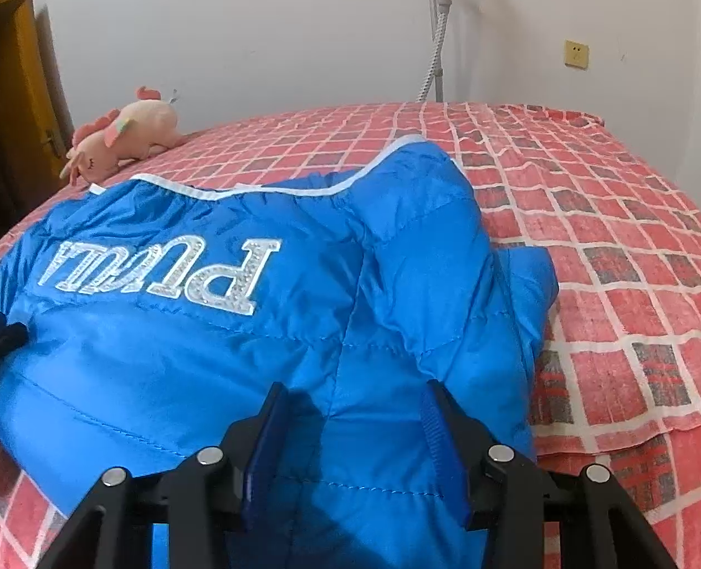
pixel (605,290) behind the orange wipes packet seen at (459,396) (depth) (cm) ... No orange wipes packet in view
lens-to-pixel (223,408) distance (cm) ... 11.2
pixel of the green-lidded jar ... Green-lidded jar not visible
